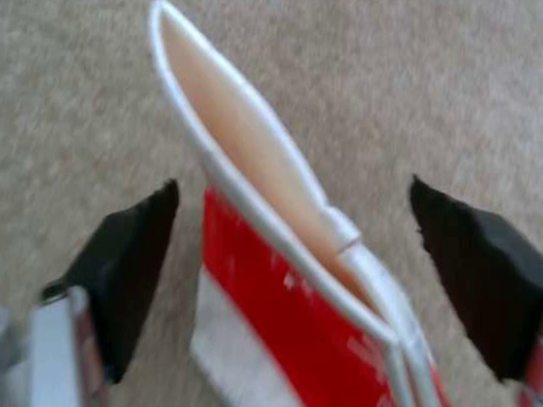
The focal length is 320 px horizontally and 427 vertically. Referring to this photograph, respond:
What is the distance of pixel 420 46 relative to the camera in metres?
0.245

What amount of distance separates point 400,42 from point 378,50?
0.075 feet

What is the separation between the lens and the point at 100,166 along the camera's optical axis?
15.4cm

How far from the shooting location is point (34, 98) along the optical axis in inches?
6.36

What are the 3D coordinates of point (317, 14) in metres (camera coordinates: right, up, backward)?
(0.034, 0.104, -0.236)

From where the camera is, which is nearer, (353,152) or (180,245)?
(180,245)

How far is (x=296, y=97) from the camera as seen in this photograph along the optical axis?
19.9 cm

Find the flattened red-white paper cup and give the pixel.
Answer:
(294, 280)

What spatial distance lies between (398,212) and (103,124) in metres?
0.161

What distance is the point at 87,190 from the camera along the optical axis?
0.487ft

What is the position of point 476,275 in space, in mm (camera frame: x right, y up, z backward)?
(60, -16, -95)

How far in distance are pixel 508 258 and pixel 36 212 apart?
0.174 metres

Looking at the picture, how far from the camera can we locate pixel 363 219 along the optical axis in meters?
0.173

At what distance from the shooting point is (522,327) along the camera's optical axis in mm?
80

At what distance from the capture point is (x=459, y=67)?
24.4cm

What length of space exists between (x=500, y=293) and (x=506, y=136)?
178 millimetres

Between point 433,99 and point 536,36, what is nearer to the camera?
point 433,99

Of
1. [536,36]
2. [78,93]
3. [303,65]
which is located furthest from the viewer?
[536,36]
